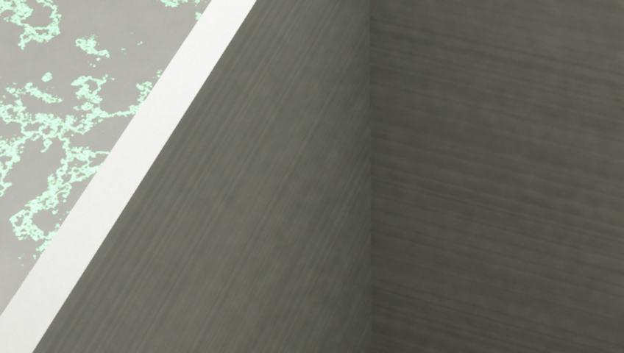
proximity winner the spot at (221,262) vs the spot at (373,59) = the spot at (221,262)
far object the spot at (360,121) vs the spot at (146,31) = the spot at (146,31)
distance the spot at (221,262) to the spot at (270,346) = 5.7 centimetres
